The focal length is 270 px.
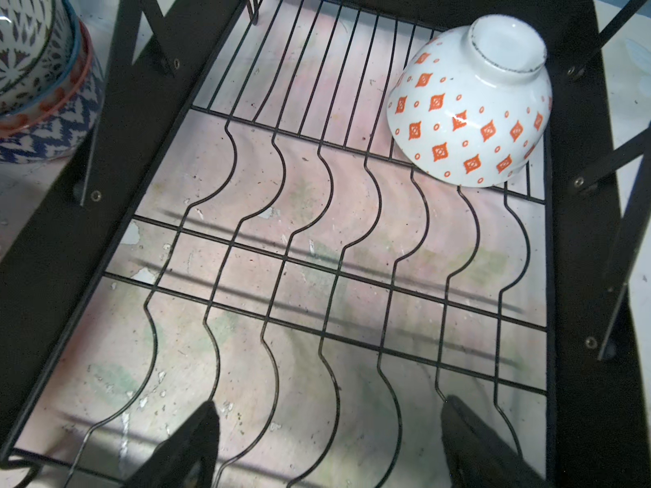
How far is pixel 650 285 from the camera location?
0.703 feet

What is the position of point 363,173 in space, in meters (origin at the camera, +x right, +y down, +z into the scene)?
(0.031, -0.052, 0.223)

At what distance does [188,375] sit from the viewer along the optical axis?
0.171 m

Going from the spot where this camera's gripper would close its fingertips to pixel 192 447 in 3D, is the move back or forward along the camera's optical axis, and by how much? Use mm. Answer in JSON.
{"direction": "back", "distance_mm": 20}

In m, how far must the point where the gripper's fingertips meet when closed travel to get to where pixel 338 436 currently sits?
0.093

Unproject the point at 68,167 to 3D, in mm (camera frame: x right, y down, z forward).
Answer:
(-124, -34, 135)

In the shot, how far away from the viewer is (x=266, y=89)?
245 mm

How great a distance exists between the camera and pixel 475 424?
0.076m

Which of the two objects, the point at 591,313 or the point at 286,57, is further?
the point at 286,57

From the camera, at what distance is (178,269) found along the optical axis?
0.629 feet

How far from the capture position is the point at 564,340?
0.536ft

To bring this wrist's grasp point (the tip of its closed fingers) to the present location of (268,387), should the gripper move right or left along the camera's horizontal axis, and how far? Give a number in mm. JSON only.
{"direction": "left", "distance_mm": 35}

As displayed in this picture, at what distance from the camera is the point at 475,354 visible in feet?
0.609

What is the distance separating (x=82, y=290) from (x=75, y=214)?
4.1 cm

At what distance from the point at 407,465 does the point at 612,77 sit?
1.343ft

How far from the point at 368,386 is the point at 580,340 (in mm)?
124

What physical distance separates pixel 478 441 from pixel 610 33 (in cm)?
25.9

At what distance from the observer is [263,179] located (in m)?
0.216

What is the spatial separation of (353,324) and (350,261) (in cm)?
4.2

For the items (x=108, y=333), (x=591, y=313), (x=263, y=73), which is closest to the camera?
(x=591, y=313)

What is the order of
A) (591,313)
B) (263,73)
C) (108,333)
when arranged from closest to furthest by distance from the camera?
(591,313)
(108,333)
(263,73)

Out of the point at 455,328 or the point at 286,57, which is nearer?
the point at 455,328

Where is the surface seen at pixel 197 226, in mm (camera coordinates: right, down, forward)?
(-93, -11, 202)

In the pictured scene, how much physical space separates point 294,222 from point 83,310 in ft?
0.442

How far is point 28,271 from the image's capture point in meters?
0.128

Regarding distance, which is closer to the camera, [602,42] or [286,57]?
[602,42]

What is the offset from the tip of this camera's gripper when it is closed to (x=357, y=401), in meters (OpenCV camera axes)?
(0.021, 0.040, 0.080)
